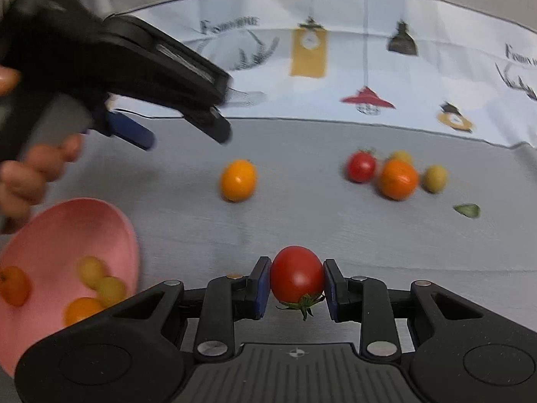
Which side of centre would the tomato located at (361, 164) appear on in a copy of this photo wrongly mirrored left-to-right once, right or left?
left
If you counted objects on each side of the photo's vertical midline, which side's count, left or right, would include the tomato located at (361, 164)?
right
